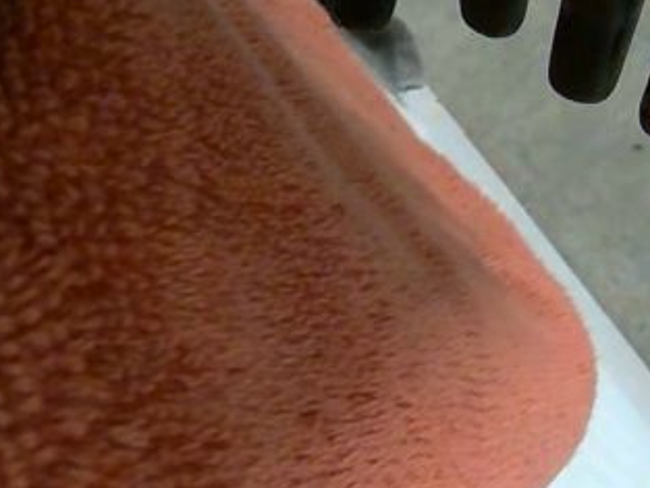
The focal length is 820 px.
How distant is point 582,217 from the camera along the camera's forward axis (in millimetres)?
688

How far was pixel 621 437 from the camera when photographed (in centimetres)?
38.8

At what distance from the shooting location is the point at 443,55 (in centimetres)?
81.7

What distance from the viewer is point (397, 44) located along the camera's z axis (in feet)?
1.873

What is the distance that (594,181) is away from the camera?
0.689m

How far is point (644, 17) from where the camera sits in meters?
0.696

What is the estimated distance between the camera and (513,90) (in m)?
0.759

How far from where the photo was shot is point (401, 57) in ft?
1.868

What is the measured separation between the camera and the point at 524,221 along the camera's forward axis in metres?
0.680
